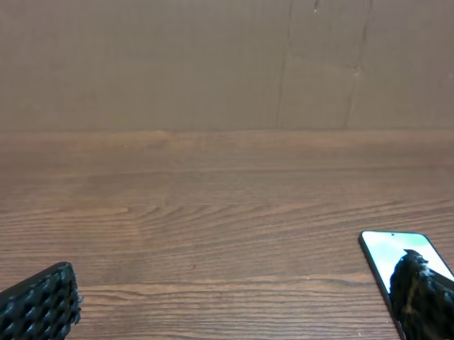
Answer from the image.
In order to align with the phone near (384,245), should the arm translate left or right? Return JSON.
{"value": "right"}
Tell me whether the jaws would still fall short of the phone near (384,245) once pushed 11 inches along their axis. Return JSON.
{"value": false}
